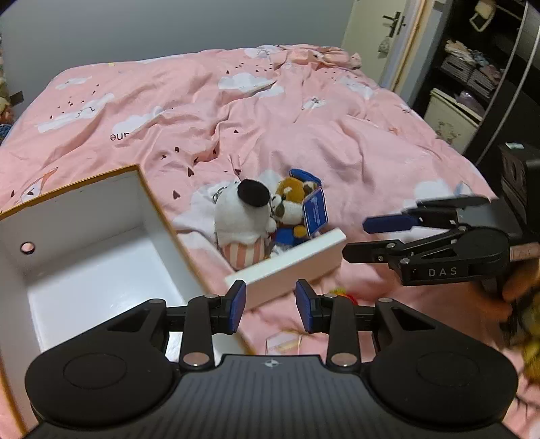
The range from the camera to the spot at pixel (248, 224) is 0.295 m.
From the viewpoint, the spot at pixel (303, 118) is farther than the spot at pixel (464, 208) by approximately 0.409 m.
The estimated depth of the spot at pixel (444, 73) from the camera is 1.424 m.
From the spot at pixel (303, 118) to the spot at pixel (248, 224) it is 0.418 m.
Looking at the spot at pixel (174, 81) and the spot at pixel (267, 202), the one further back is the spot at pixel (174, 81).
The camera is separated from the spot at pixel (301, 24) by 1.664 m.
